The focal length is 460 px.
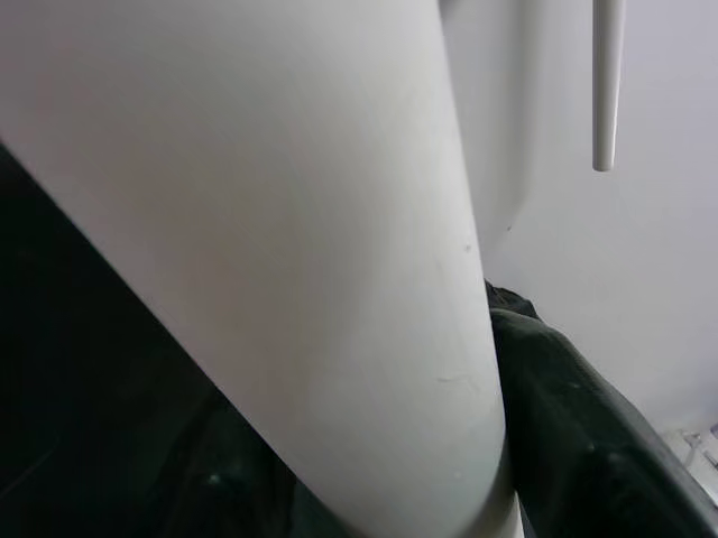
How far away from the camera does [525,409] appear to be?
6.4 centimetres

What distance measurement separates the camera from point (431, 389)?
0.185 ft

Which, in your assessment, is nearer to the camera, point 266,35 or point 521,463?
point 266,35

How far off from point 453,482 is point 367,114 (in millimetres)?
49

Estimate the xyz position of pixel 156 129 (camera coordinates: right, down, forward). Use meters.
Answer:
(-0.021, -0.014, 0.046)

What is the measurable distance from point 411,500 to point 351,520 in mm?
11

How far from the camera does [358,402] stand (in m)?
0.06

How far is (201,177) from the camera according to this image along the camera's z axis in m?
0.05

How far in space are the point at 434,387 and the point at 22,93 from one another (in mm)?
54

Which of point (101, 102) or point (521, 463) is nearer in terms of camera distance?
point (101, 102)

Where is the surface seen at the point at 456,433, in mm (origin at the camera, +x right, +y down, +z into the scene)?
(12, 22, 60)

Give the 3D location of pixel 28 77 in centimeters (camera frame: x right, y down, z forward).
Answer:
(-3.2, -1.8, 4.4)

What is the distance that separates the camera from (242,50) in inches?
1.74

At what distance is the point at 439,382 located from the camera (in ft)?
0.19

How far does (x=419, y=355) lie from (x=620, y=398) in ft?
0.10

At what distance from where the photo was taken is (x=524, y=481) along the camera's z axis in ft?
0.22

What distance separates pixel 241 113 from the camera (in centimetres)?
4.7

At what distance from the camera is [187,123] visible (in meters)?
0.05

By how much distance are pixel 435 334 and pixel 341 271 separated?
1.4cm

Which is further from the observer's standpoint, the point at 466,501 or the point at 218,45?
the point at 466,501

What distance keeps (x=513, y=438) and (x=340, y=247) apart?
0.04 meters
